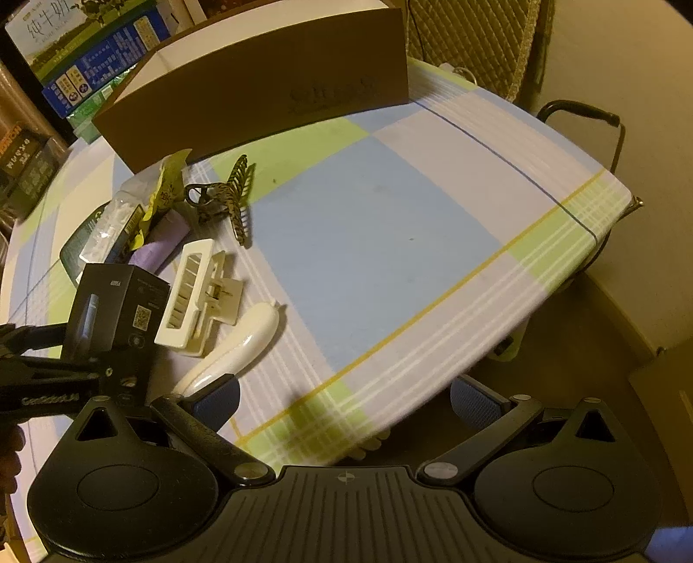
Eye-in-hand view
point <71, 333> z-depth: 0.187 metres
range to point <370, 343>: 0.199 metres
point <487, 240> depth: 0.214 metres
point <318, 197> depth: 0.258 metres
